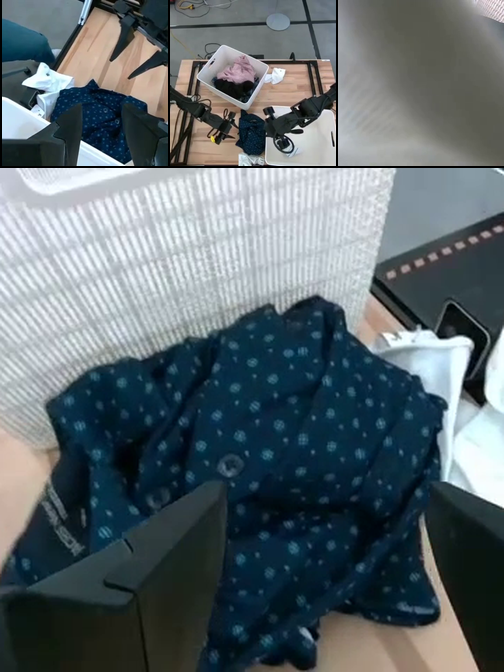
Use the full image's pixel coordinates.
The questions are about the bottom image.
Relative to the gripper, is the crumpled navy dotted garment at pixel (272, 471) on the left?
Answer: Yes
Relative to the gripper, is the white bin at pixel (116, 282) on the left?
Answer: Yes
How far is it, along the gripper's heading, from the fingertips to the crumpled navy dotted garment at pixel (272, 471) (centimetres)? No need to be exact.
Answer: 9
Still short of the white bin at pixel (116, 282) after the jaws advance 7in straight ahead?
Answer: No
